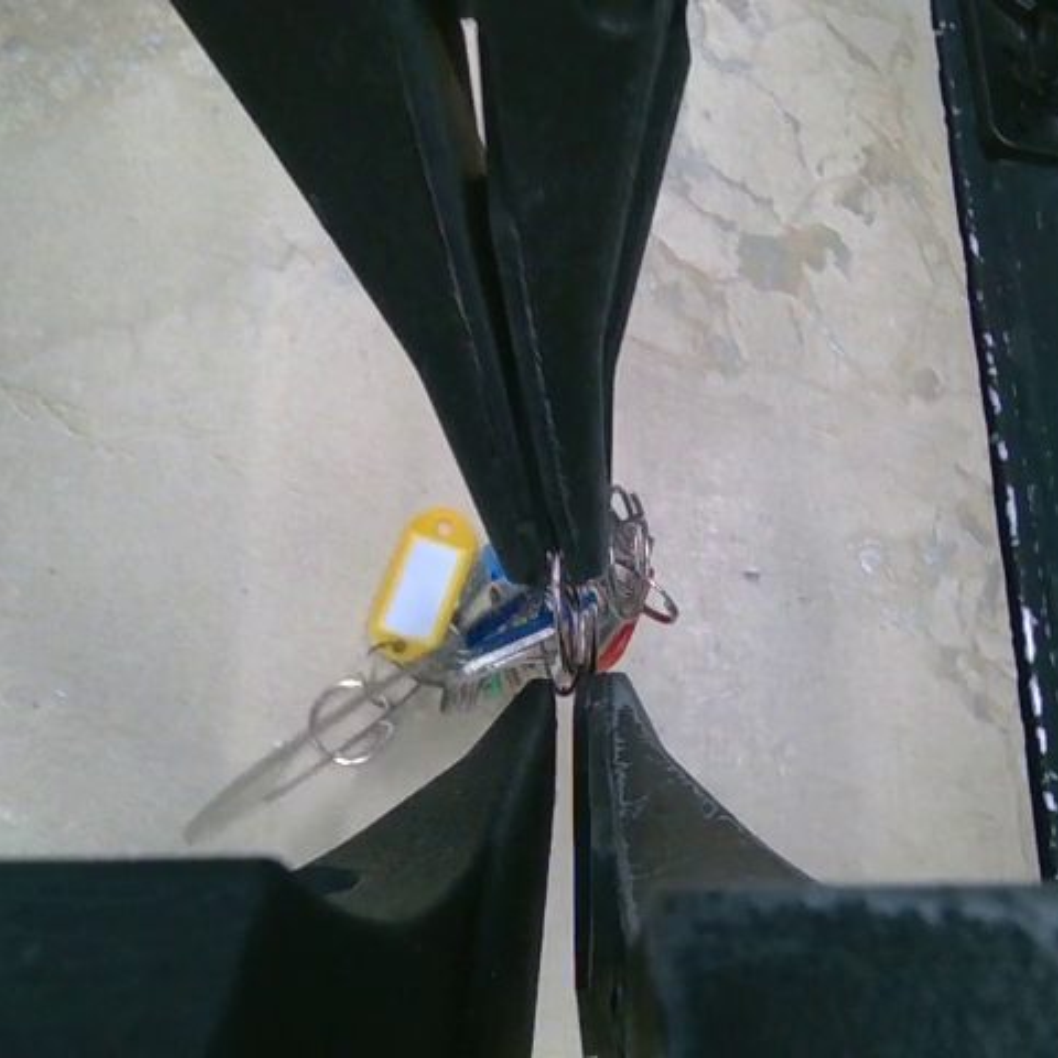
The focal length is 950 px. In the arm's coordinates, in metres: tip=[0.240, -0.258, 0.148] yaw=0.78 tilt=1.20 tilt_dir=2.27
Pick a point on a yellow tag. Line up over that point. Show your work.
Yellow tag: at (411, 618)
Spot straight below the gripper: (506, 778)
Error right in the picture ~ -0.030 m
Error up in the picture ~ 0.042 m
Picture right, in the arm's axes = (cos(yaw), sin(yaw)) = (cos(0.78), sin(0.78)) = (0.711, 0.703)
Picture up, in the arm's axes = (-sin(yaw), cos(yaw)) = (-0.703, 0.711)
Move = error right * picture right + error up * picture up = -0.030 * (0.711, 0.703) + 0.042 * (-0.703, 0.711) = (-0.051, 0.009) m
Goal = tip + move = (0.240, -0.258) + (-0.051, 0.009) = (0.189, -0.249) m
Distance to move = sqrt((-0.051)**2 + 0.009**2) = 0.052 m
Lined up to begin with (within 0.02 m)? 0.052 >= 0.02, so no
